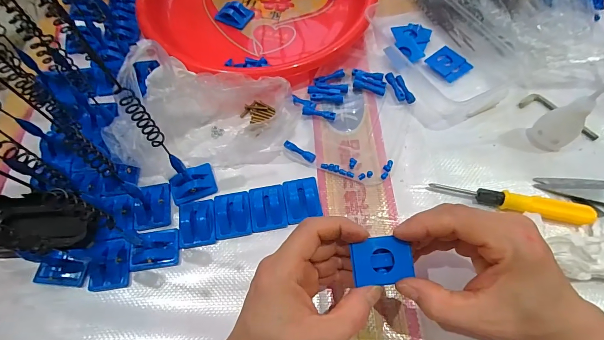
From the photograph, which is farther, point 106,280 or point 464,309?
point 106,280

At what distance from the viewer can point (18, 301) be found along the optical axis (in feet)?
0.942

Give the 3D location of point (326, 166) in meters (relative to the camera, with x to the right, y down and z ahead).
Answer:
(0.025, -0.004, 0.333)

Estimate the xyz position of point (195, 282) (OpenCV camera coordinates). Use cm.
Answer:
(-9.6, 10.1, 29.5)

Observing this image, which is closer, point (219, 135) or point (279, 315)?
point (279, 315)

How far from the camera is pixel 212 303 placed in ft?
0.938

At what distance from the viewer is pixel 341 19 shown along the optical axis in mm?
428

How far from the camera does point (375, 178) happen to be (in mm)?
330

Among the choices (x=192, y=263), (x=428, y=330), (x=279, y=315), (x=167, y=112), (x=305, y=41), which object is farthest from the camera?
(x=305, y=41)

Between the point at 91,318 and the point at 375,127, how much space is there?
32.4cm

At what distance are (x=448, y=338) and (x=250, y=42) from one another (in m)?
0.385

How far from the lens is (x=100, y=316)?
0.283 m

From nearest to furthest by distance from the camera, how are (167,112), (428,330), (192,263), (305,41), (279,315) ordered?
(279,315) → (428,330) → (192,263) → (167,112) → (305,41)

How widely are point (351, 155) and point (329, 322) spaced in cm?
17.8

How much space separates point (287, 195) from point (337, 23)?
24.6 centimetres

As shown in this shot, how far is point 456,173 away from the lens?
334mm

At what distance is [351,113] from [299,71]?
0.086 metres

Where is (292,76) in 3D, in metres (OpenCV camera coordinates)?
(-0.012, -0.112, 0.395)

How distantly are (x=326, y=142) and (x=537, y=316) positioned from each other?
0.226m

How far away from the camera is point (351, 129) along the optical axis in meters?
0.361

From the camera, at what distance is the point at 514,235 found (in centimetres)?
20.0

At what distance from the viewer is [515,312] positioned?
0.206 meters

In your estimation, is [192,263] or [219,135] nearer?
[192,263]
